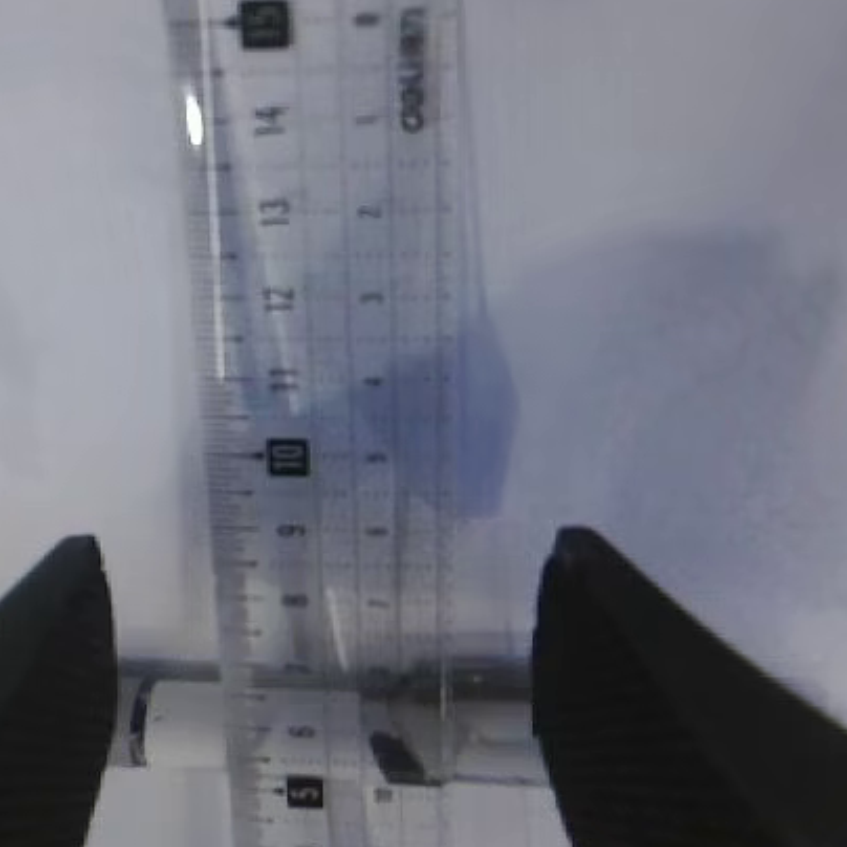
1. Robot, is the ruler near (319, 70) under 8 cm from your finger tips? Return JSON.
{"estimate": true}
